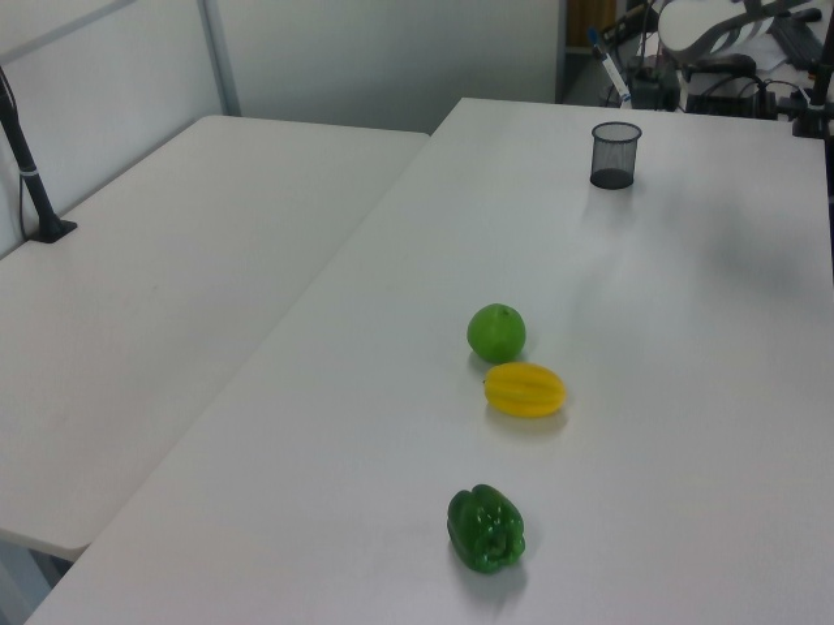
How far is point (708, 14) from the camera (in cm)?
105.6
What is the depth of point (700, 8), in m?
1.061
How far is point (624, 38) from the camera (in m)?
1.327
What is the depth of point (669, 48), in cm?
112.2
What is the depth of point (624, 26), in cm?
129.4
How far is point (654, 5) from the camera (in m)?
1.221
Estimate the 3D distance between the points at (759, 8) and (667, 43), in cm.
13.7
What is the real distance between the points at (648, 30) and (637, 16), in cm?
3.1
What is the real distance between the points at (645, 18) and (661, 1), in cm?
5.0
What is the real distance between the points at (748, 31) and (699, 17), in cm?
10.4
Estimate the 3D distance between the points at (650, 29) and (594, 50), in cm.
13.3
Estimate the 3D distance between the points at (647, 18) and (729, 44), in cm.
17.6
